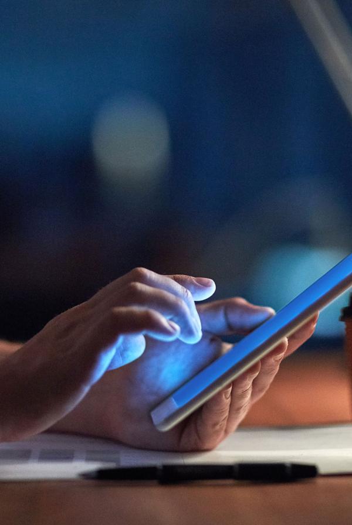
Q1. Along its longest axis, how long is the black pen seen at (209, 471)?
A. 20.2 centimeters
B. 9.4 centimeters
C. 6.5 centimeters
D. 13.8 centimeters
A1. D

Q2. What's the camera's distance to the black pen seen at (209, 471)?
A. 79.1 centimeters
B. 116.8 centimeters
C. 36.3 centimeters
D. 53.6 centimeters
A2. D

